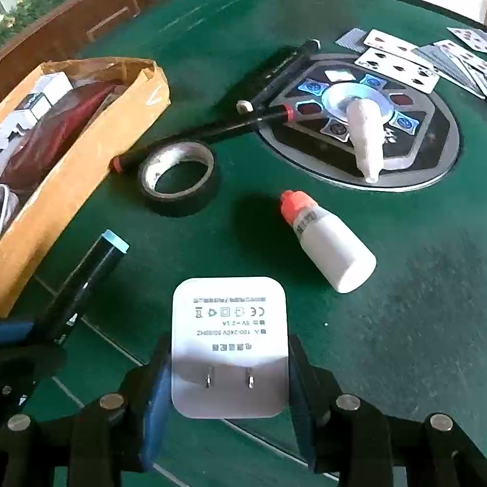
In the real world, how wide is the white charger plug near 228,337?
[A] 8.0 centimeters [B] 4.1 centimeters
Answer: B
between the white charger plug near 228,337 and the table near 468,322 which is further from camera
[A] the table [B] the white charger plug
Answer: A
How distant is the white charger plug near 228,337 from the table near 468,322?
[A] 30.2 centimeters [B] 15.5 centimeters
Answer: B
